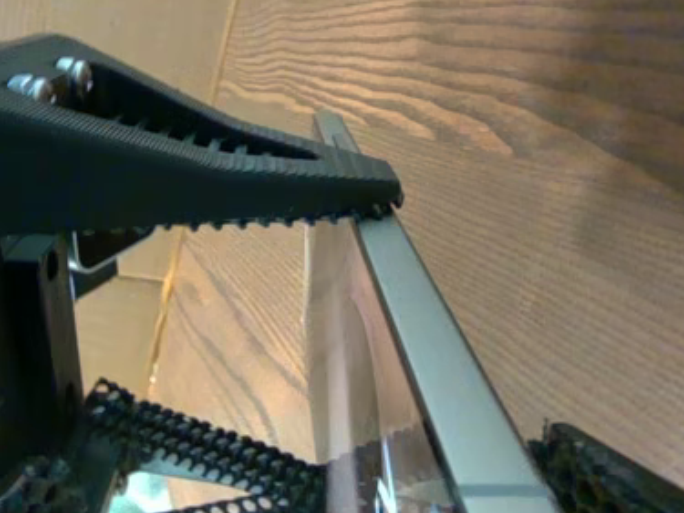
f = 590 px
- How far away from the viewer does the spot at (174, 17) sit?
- Close to 660 millimetres.
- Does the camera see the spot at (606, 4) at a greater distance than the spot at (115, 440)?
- yep
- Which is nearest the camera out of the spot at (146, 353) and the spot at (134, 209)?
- The spot at (134, 209), I think.
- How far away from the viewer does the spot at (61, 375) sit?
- 141 millimetres, roughly.
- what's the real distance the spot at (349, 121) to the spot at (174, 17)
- Looks like 363 millimetres.
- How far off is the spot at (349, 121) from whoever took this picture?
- It's 411 millimetres away.
